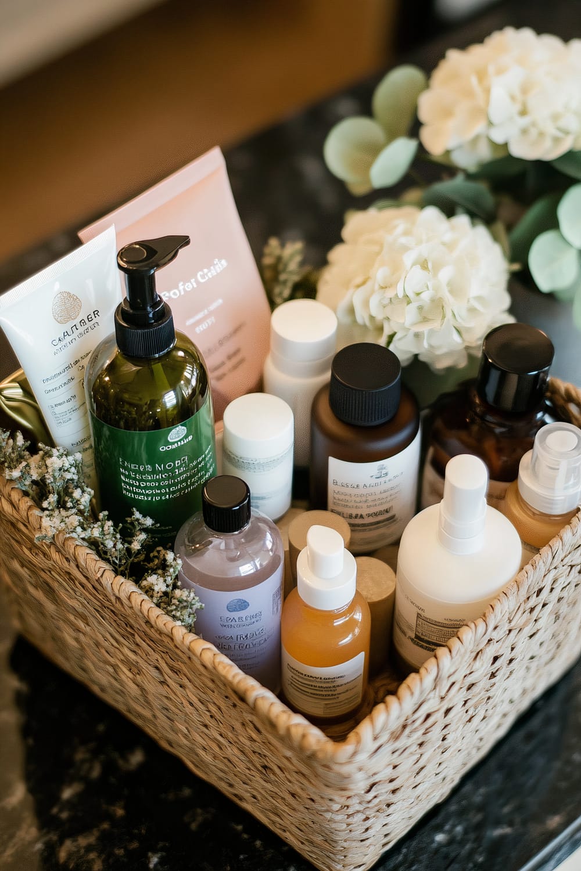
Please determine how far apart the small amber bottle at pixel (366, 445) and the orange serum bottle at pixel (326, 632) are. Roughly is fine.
Estimated: 9 cm.
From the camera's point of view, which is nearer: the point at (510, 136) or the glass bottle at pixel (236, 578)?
The glass bottle at pixel (236, 578), by the look of it.
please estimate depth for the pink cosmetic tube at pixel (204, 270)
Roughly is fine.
Approximately 62 cm.
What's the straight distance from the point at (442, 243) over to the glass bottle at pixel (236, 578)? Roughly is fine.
20 cm
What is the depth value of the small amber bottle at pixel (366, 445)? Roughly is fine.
I'd say 58 cm.
